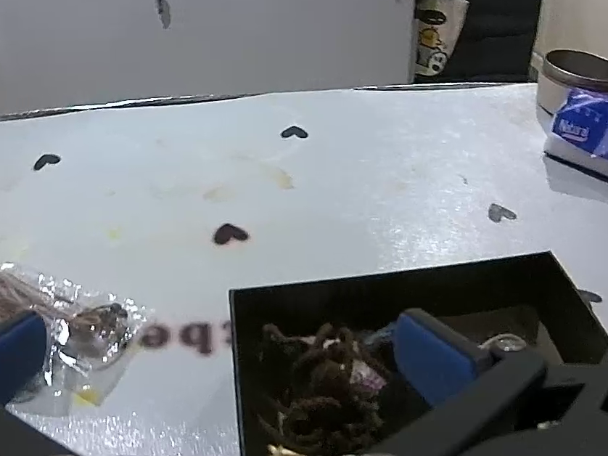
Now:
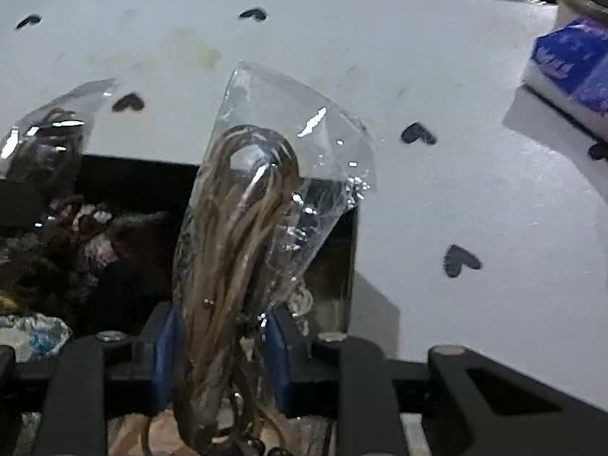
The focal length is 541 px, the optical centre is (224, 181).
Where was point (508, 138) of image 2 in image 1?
[561, 199]
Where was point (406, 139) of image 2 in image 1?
[494, 218]
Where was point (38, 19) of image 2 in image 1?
[55, 157]
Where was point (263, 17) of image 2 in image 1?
[303, 134]
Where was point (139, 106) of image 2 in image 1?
[242, 236]
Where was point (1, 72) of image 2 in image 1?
[46, 217]
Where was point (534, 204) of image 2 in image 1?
[606, 243]
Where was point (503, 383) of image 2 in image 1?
on the gripper
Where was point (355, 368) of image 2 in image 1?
on the gripper
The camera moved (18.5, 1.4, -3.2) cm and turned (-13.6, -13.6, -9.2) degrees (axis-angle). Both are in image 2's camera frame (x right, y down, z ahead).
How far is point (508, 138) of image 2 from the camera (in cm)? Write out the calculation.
Same point in image 1: (561, 199)
Lens distortion: too large to triangulate
Depth by eye ≈ 37.6 cm
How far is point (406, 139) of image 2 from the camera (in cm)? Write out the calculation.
Same point in image 1: (494, 218)
Lens distortion: too large to triangulate
Depth by eye ≈ 38.6 cm
